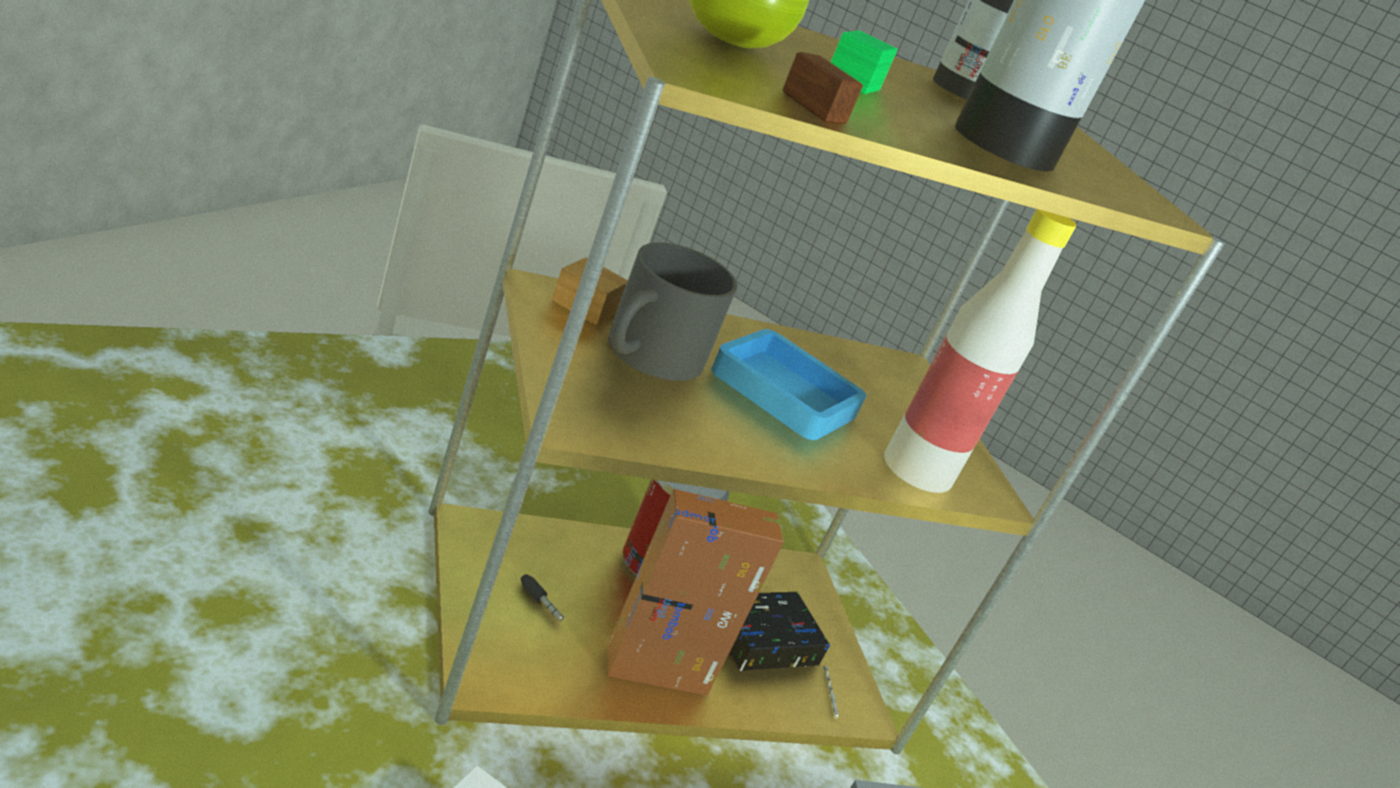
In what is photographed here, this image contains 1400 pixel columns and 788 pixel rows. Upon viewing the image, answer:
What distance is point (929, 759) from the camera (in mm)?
1062

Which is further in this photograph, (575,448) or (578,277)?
(578,277)

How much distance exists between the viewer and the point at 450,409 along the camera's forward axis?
1.260m

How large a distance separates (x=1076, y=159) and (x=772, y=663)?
0.518 meters

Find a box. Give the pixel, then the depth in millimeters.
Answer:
[779,634], 1070 millimeters

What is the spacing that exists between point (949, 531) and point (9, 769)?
2.535m

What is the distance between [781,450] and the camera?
0.882 m

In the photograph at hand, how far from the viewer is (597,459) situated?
793 millimetres

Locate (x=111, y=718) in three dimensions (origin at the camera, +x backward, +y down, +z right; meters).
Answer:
(-0.810, 0.228, -0.413)

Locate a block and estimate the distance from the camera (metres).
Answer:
(602, 296), 0.933 metres

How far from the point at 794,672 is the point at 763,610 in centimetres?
6.4

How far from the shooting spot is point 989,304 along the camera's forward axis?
84.2 centimetres

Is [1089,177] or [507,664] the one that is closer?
[1089,177]

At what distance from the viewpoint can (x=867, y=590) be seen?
1.248m

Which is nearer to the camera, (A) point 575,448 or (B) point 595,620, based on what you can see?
(A) point 575,448

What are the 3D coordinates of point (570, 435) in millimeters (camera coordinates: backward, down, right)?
(-801, 29, -90)

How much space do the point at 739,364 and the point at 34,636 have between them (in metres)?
0.563

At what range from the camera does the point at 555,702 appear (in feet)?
3.104

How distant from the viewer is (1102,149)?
0.920 m
